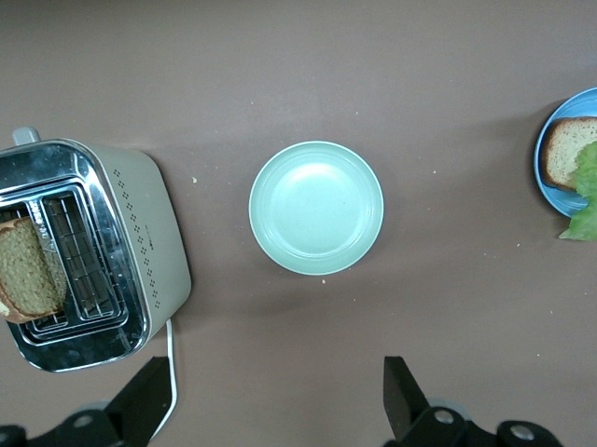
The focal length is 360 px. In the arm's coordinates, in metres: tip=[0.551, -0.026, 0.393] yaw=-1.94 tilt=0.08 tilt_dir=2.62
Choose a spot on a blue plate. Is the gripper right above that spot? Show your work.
Blue plate: pixel (315, 202)
Where the gripper would land: (297, 226)
Error right in the image: about 0.028 m
Error up in the image: about 0.036 m
Image right, in the arm's axes = (cos(yaw), sin(yaw)) = (cos(-1.94), sin(-1.94)) = (-0.361, -0.933)
Image up, in the arm's axes = (-sin(yaw), cos(yaw)) = (0.933, -0.361)
Move = error right * image right + error up * image up = 0.028 * (-0.361, -0.933) + 0.036 * (0.933, -0.361) = (0.023, -0.039) m
Target = tip + move = (0.551, -0.026) + (0.023, -0.039) = (0.574, -0.065) m
Distance to move = sqrt(0.023^2 + (-0.039)^2) = 0.045 m
Lined up (within 0.02 m)? 0.045 >= 0.02, so no
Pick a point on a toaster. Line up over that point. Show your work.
Toaster: pixel (96, 202)
Where the gripper would land: (297, 226)
Error right in the image: about -0.203 m
Error up in the image: about 0.058 m
Image right, in the arm's axes = (cos(yaw), sin(yaw)) = (cos(-1.94), sin(-1.94)) = (-0.361, -0.933)
Image up, in the arm's axes = (-sin(yaw), cos(yaw)) = (0.933, -0.361)
Move = error right * image right + error up * image up = -0.203 * (-0.361, -0.933) + 0.058 * (0.933, -0.361) = (0.127, 0.168) m
Target = tip + move = (0.551, -0.026) + (0.127, 0.168) = (0.678, 0.142) m
Distance to move = sqrt(0.127^2 + 0.168^2) = 0.211 m
Already lined up (within 0.02 m)? 0.211 >= 0.02, so no
